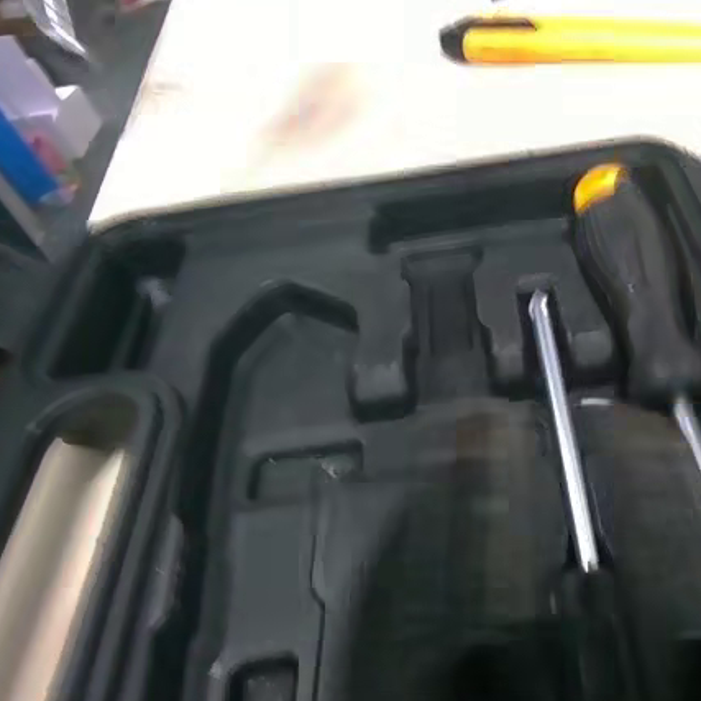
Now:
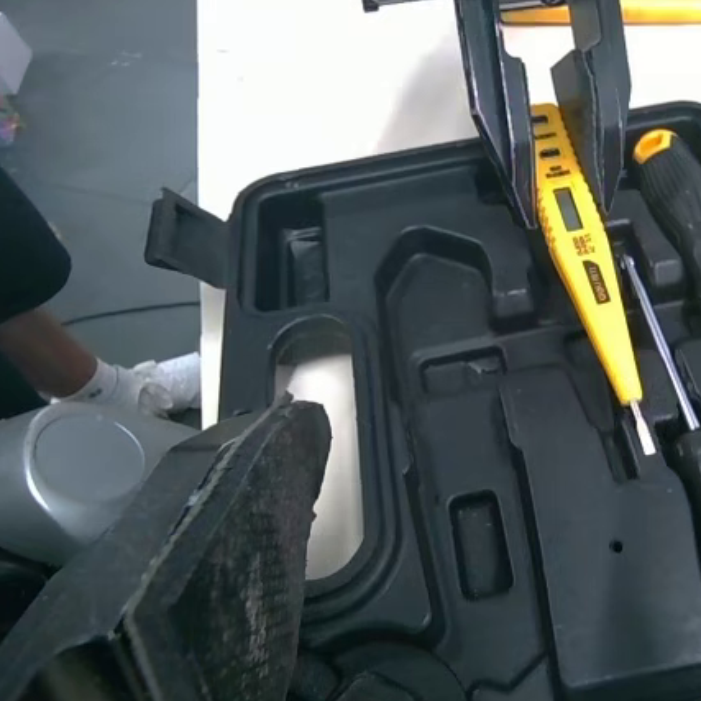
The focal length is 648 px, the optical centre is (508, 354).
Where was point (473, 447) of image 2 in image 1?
[282, 584]
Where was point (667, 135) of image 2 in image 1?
[612, 172]
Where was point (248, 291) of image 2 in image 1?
[48, 352]
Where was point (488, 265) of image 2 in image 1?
[358, 330]
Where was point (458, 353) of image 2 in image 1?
[307, 447]
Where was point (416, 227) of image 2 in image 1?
[279, 280]
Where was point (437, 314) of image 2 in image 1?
[291, 391]
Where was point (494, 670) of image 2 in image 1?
out of view
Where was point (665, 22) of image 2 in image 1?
[651, 61]
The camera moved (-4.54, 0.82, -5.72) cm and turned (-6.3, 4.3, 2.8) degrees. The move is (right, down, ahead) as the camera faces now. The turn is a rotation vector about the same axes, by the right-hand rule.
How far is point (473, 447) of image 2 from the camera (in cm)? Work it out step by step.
In image 1: (282, 584)
Lens distortion: small
With the camera's turn undone = (282, 584) rotated by (6.3, -4.3, -2.8) degrees = (244, 524)
Disparity in x = 244 - 473 = -229 px
Pixels from centre = 244 - 508 = -264 px
Depth = (focal length * move right - pixels from centre * move ahead) / disparity = (648 * (-4.54) - (-264) * (-5.72)) / (-229) = (-2941.92 - 1510.08) / (-229) = -4452 / (-229) = 19.4 cm
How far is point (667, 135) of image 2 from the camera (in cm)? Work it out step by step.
In image 1: (612, 172)
Lens distortion: small
With the camera's turn undone = (612, 172) rotated by (6.3, -4.3, -2.8) degrees = (555, 90)
Disparity in x = 555 - 667 = -112 px
Pixels from centre = 555 - 508 = 47 px
Depth = (focal length * move right - pixels from centre * move ahead) / disparity = (648 * (-4.54) - 47 * (-5.72)) / (-112) = (-2941.92 - (-268.84)) / (-112) = -2673.08 / (-112) = 23.9 cm
